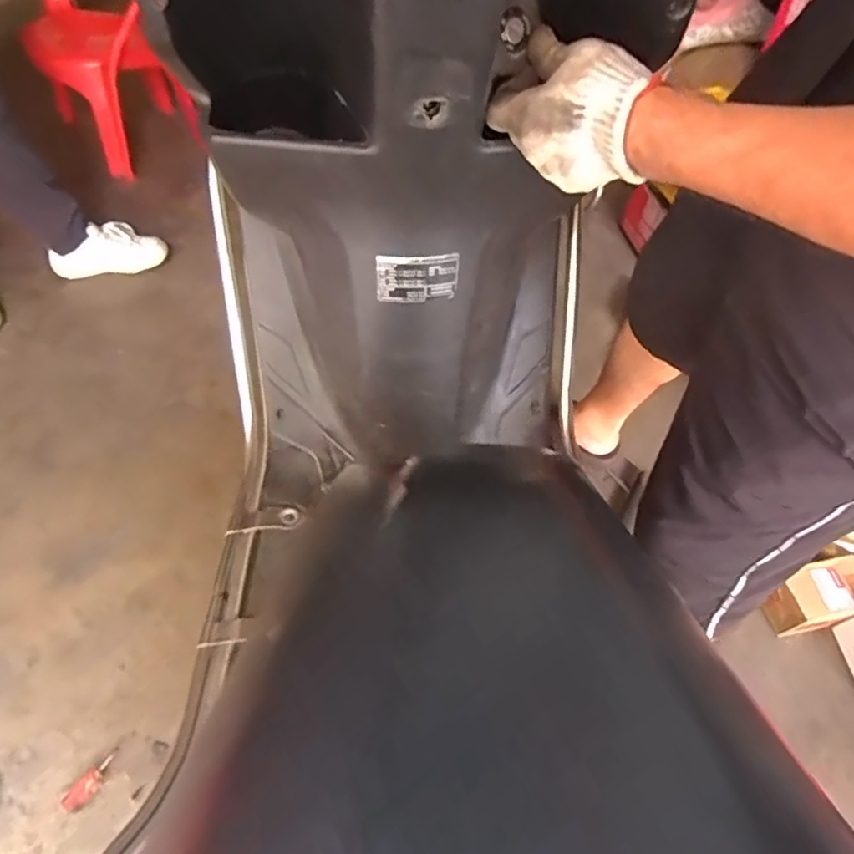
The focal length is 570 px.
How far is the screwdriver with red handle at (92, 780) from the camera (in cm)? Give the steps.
Opposite edges: (60, 806), (117, 749)
True span: about 10.9 cm
Span in pixels = sqrt((117 - 60)^2 + (806 - 749)^2) = 81 px
Depth = focal length * true span / span in pixels = 570 * 10.9 / 81 = 76.7 cm
